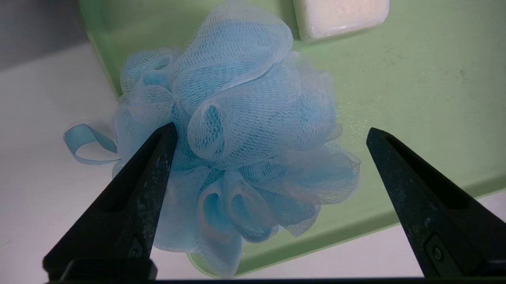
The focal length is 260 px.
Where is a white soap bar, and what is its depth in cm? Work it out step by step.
Location: (329, 18)
Opposite edges: (297, 20), (384, 20)
Apparent size = 384 - 297 = 87 px
True size ~ 5.9 cm
Depth = focal length * true size / apparent size = 260 * 5.9 / 87 = 17.6 cm
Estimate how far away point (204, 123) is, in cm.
9.8
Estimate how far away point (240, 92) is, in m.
0.10
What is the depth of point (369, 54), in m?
0.20
